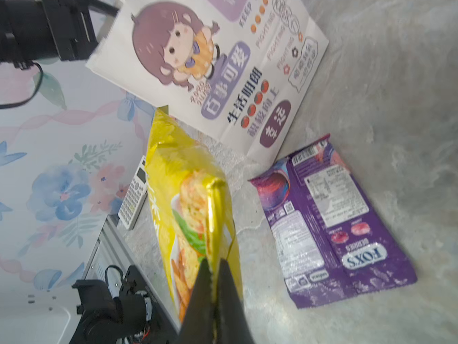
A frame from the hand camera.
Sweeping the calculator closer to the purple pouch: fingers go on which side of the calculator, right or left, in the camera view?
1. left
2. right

1

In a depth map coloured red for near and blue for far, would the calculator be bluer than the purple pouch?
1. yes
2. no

1

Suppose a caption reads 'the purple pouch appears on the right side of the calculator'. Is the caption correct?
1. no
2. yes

2

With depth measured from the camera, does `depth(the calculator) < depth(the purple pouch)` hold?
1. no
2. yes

1

